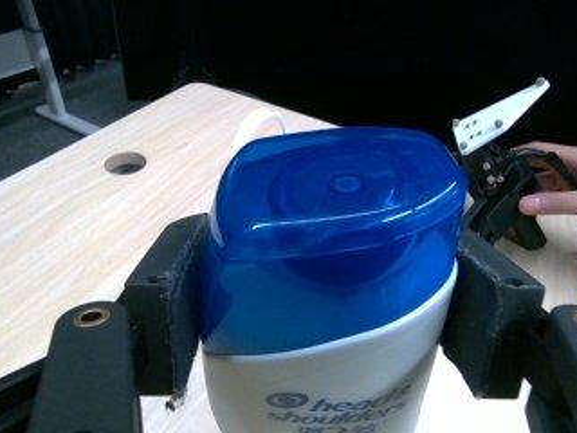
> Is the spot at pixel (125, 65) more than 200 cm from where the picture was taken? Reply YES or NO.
NO
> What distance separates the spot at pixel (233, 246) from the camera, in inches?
About 2.7 in
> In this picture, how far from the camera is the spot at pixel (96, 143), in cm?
About 50.0 cm
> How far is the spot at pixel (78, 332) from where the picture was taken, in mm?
About 61 mm
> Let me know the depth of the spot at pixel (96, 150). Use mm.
About 489 mm
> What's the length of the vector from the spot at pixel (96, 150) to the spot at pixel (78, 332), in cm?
About 48.8 cm
